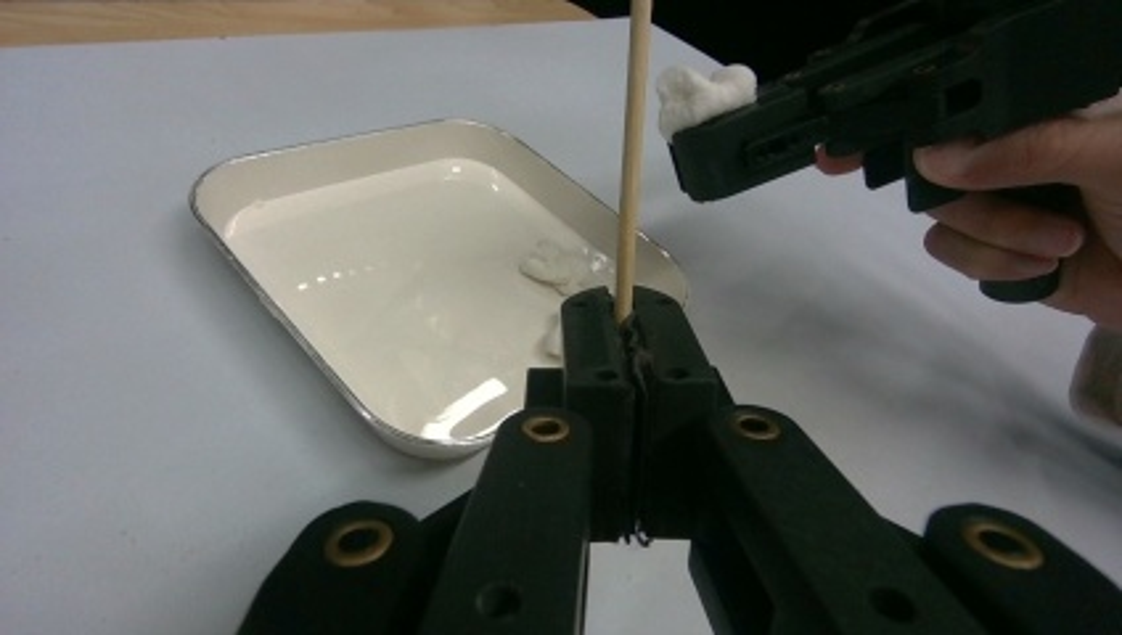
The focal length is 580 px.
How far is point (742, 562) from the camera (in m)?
0.065
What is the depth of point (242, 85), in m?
0.287
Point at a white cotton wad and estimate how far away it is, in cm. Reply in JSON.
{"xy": [702, 93], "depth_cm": 17.3}
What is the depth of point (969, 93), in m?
0.152
